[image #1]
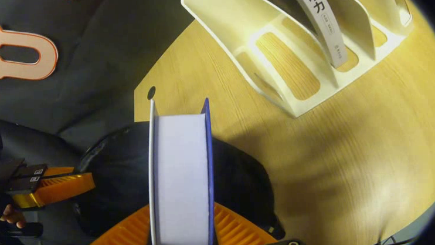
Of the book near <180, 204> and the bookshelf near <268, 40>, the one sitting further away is the bookshelf.
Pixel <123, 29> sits 490 millimetres from the camera.
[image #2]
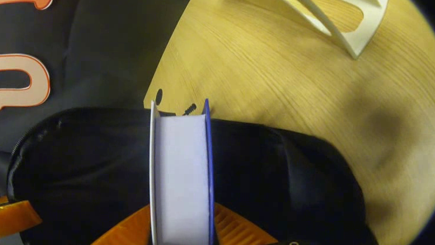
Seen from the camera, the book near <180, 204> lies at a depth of 99 millimetres.
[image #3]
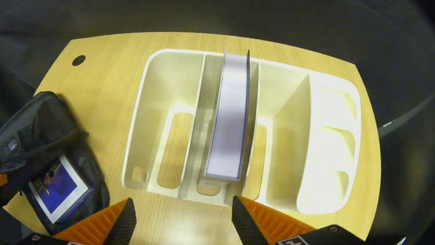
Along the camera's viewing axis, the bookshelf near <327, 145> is 238 millimetres out.
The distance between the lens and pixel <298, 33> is 452 millimetres.
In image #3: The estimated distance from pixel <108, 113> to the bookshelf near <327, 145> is 464 millimetres.
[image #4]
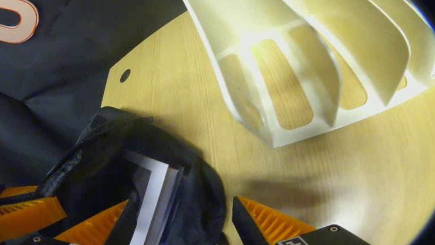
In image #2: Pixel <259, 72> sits 241 millimetres from the camera.
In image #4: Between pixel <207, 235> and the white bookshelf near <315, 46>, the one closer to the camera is pixel <207, 235>.
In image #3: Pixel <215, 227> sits 310 millimetres from the camera.
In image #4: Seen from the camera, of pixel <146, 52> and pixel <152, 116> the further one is pixel <146, 52>.
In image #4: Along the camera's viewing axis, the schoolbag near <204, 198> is 225 millimetres out.
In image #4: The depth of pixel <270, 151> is 227 millimetres.
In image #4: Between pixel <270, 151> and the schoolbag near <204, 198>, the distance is 106 millimetres.
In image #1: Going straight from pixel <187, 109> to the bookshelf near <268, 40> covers 274 millimetres.
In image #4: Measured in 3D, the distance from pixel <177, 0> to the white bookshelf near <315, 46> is 424 millimetres.
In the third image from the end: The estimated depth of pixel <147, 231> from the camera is 89 millimetres.
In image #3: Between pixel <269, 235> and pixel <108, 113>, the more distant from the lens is pixel <108, 113>.
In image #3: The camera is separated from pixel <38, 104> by 325 millimetres.
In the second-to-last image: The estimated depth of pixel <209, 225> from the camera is 312 millimetres.
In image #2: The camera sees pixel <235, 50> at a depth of 280 millimetres.
